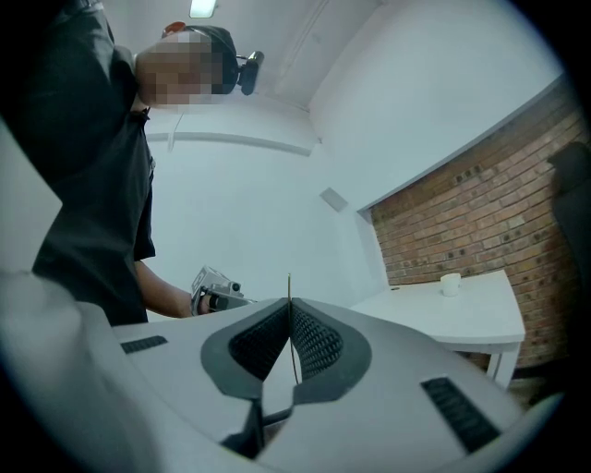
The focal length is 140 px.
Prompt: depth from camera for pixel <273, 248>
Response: About 88.0 cm.

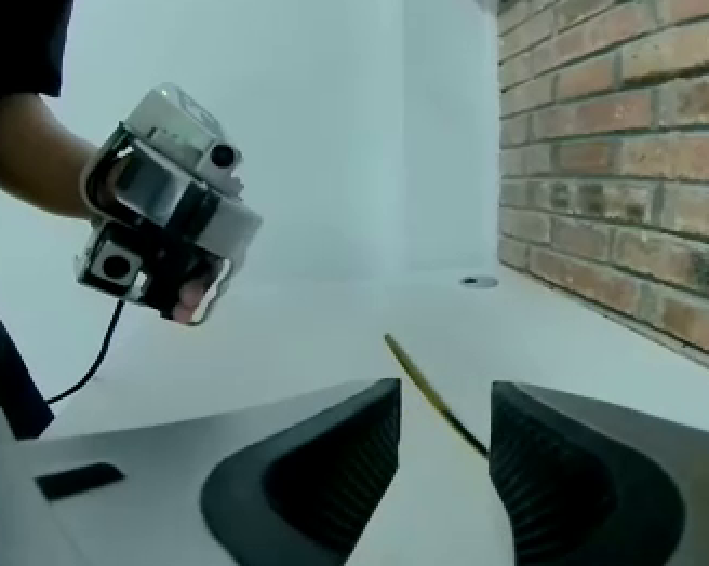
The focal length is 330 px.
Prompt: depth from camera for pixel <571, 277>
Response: About 41.1 cm.

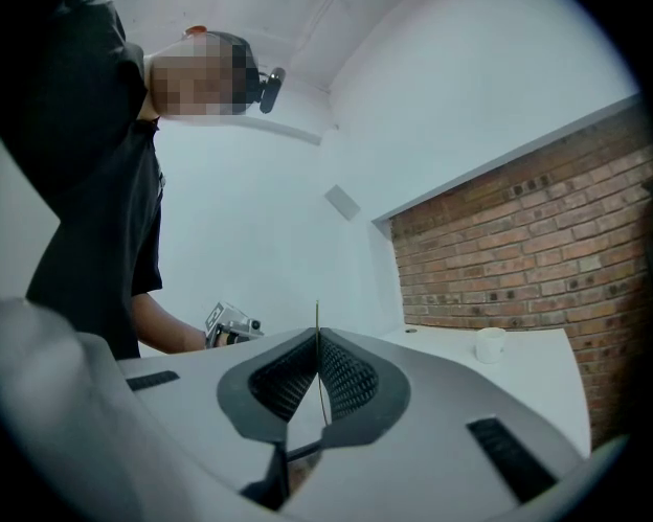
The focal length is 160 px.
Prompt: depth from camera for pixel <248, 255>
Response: About 69.9 cm.

